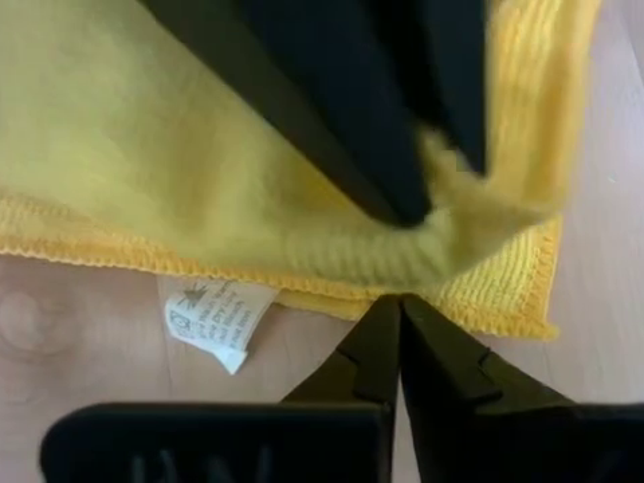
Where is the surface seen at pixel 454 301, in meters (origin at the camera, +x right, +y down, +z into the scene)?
(0.034, 0.015, 0.110)

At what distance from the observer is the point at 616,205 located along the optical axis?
0.108 metres

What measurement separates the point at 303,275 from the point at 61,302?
0.205 ft

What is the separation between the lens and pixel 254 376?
0.360ft

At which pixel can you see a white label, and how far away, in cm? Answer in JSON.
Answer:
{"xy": [222, 318], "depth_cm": 11.3}

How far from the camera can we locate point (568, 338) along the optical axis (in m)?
0.105

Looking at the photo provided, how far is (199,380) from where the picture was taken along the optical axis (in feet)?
0.361

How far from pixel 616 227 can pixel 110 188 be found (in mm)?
133

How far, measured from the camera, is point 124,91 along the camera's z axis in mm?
121

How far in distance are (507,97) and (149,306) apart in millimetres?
110

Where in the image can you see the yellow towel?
(450, 220)

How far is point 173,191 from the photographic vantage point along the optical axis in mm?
118

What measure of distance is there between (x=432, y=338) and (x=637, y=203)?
0.076 metres

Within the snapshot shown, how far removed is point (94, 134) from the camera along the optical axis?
0.120m

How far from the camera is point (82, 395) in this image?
4.34 inches

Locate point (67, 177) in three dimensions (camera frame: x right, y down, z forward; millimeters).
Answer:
(-67, -17, 120)
